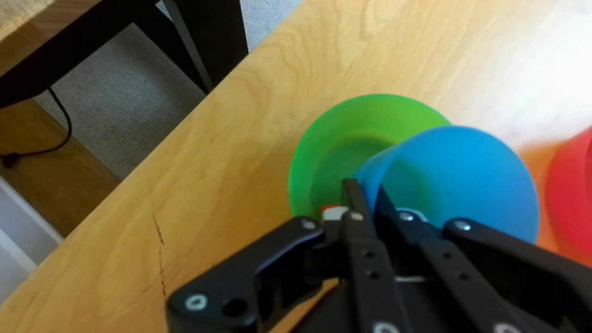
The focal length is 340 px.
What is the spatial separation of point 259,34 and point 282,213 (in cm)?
95.8

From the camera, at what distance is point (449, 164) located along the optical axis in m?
0.19

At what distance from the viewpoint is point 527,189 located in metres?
0.16

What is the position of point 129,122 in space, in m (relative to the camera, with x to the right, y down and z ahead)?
(-0.517, -0.139, 1.039)

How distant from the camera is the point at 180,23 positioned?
505 mm

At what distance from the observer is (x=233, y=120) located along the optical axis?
0.26 meters

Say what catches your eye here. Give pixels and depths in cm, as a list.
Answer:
- light-blue cup (467, 180): 18.3 cm
- green bowl (322, 133): 22.6 cm

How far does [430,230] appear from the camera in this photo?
0.12m

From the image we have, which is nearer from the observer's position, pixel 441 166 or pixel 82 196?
pixel 441 166

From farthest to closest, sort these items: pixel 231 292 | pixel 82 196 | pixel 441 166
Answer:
pixel 82 196 → pixel 441 166 → pixel 231 292

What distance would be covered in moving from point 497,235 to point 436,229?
0.066ft

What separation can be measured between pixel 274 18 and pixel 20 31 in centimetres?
89.1

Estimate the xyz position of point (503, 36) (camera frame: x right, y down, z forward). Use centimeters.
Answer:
(17.0, -10.9, 28.2)

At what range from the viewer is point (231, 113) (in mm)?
259

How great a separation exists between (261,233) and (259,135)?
0.07 meters

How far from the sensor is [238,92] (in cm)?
26.2

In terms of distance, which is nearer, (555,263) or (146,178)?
(555,263)

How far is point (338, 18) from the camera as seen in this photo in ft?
0.91
